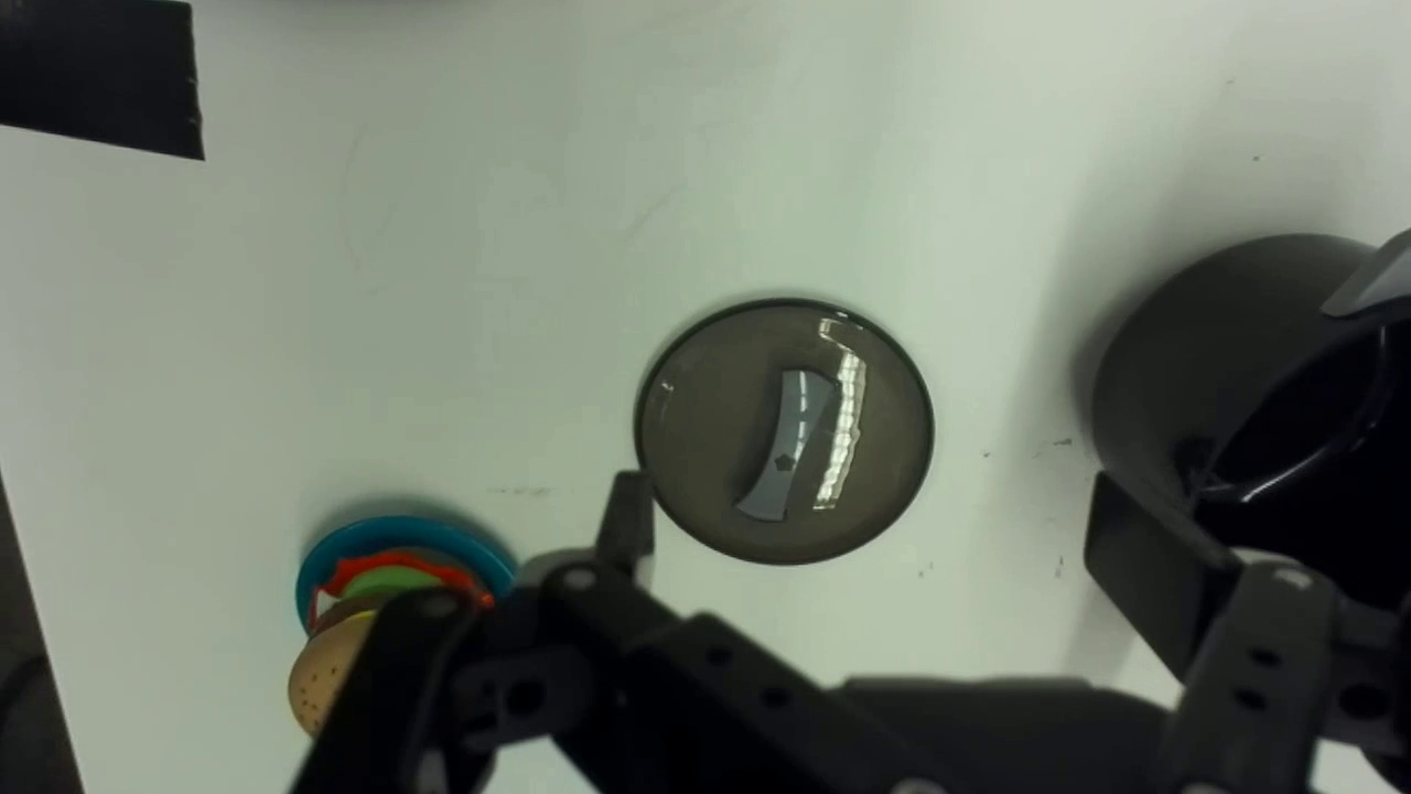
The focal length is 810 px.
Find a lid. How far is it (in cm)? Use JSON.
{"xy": [706, 441], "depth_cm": 31.5}
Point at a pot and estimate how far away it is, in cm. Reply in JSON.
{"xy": [1202, 364], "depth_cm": 22.7}
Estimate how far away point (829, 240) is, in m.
0.28
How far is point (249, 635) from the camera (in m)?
0.37
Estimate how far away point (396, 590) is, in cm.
31.0
